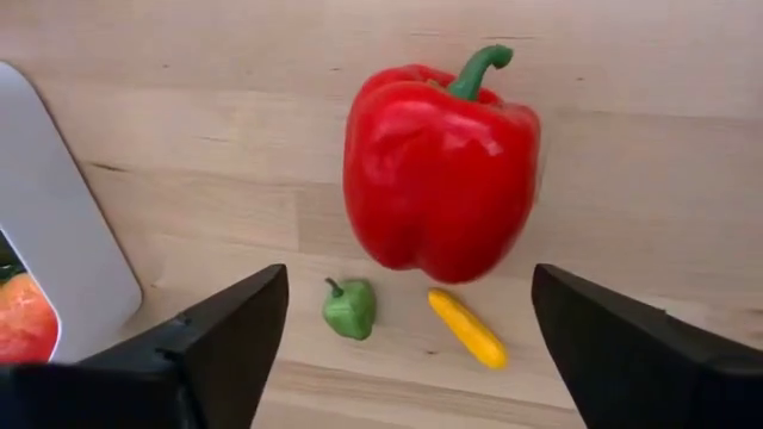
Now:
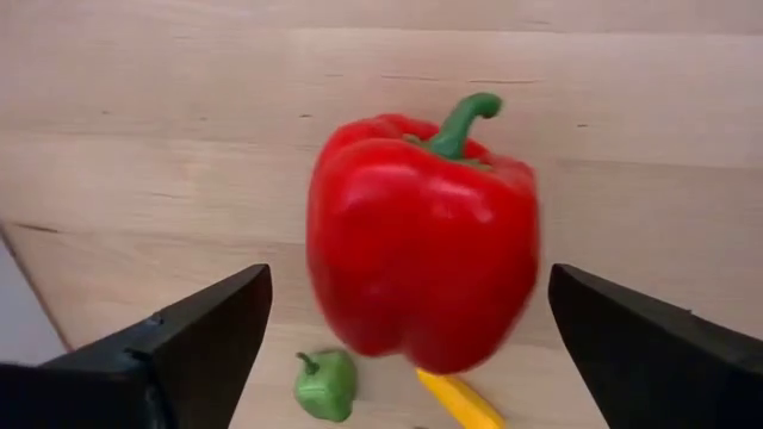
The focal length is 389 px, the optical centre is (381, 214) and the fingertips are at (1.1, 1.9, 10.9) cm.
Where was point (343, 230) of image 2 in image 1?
[375, 159]
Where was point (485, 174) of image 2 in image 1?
[494, 111]
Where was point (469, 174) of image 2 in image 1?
[480, 110]
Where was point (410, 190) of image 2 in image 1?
[430, 122]
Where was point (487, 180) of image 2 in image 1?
[494, 115]
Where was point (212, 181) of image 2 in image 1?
[254, 127]
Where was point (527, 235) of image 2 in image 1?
[525, 163]
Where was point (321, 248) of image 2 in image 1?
[355, 175]
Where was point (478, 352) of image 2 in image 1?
[482, 264]
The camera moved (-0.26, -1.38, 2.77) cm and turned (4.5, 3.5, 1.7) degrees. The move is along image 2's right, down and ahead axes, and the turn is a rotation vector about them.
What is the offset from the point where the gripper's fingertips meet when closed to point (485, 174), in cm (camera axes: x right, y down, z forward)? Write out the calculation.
Same point in image 1: (494, 111)
Lens distortion: small
Corrected for the turn = (494, 111) rotated by (-4.5, -3.5, -1.7) degrees = (464, 142)
Parallax in y = 142 − 174 = -32 px
Pixels from centre = 142 − 214 = -72 px
Depth = (focal length × move down − pixels from centre × move ahead) ÷ parallax = (389 × (-1.38) − (-72) × 2.77) ÷ (-32) = (-536.82 − (-199.44)) ÷ (-32) = -337.38 ÷ (-32) = 10.5 cm
Right of the camera = (x − centre x) × depth ÷ focal length = (485 − 381) × 10.5 ÷ 389 = 2.8 cm
Down from the camera = (y − centre y) × depth ÷ focal length = (174 − 214) × 10.5 ÷ 389 = -1.1 cm
Offset = (right, down, depth) − fingertips = (2.8, -1.1, 10.5) − (1.1, 1.9, 10.9) = (1.7, -3.0, -0.4) cm
Would the fingertips close on that exact spot? no
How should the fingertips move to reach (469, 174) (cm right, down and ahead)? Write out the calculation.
Same point in image 1: (480, 110)
Lens distortion: small
Corrected for the turn = (480, 110) rotated by (-4.5, -3.5, -1.7) degrees = (451, 141)
Parallax in y = 141 − 174 = -33 px
Pixels from centre = 141 − 214 = -73 px
Depth = (focal length × move down − pixels from centre × move ahead) ÷ parallax = (389 × (-1.38) − (-73) × 2.77) ÷ (-33) = (-536.82 − (-202.21)) ÷ (-33) = -334.61 ÷ (-33) = 10.1 cm
Right of the camera = (x − centre x) × depth ÷ focal length = (469 − 381) × 10.1 ÷ 389 = 2.3 cm
Down from the camera = (y − centre y) × depth ÷ focal length = (174 − 214) × 10.1 ÷ 389 = -1.0 cm
Offset = (right, down, depth) − fingertips = (2.3, -1.0, 10.1) − (1.1, 1.9, 10.9) = (1.2, -2.9, -0.8) cm
Would the fingertips close on that exact spot? no
